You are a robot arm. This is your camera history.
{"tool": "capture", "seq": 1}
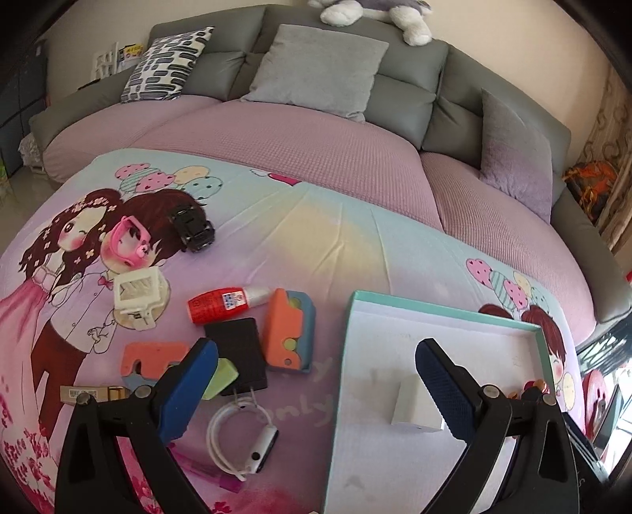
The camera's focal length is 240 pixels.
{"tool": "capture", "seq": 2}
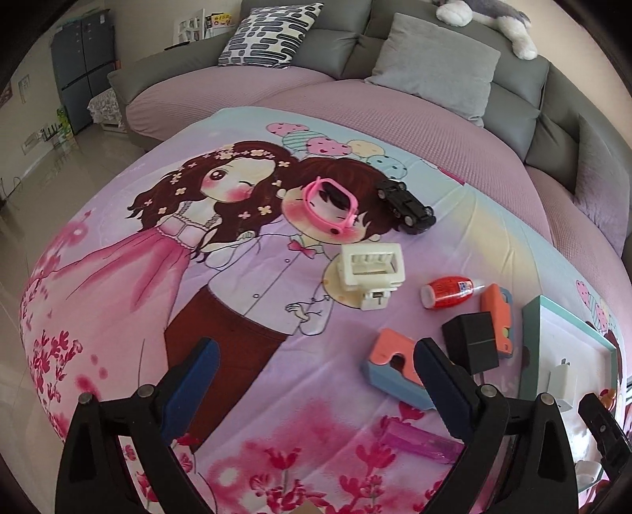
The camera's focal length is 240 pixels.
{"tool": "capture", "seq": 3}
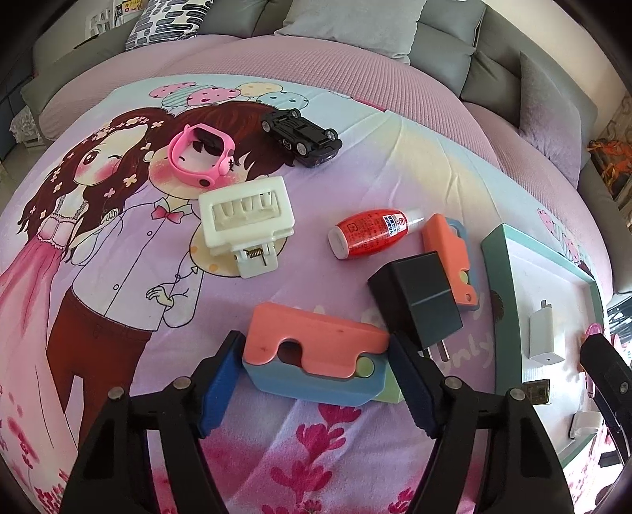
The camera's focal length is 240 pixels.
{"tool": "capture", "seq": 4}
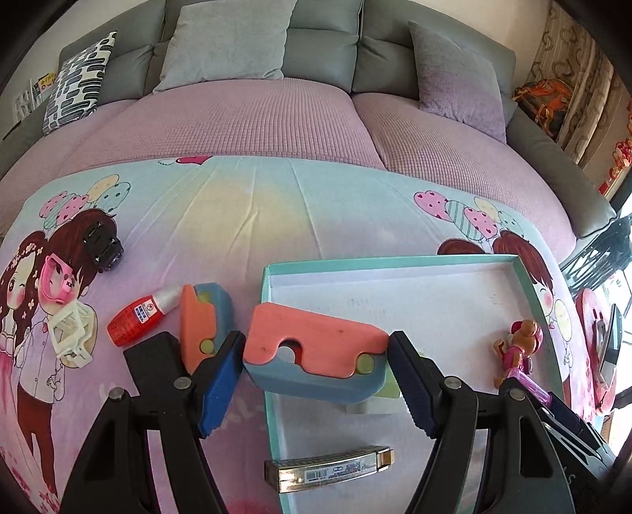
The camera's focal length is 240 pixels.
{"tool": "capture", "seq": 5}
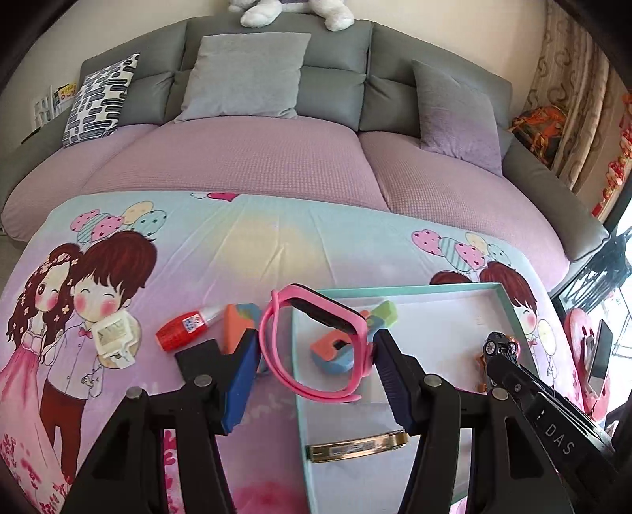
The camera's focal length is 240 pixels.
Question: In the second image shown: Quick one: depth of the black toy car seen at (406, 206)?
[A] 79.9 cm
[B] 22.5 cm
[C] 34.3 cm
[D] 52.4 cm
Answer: B

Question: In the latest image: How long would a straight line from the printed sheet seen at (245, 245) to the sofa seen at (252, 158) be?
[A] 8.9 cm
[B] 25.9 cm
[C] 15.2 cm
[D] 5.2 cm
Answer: B

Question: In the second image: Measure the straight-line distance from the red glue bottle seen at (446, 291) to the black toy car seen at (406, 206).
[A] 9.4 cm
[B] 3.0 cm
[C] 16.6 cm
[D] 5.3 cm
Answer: A

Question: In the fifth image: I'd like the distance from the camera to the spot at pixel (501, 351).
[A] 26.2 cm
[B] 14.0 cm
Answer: B

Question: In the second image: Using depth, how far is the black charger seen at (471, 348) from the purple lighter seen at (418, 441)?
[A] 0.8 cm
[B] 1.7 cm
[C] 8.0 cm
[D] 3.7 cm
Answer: C

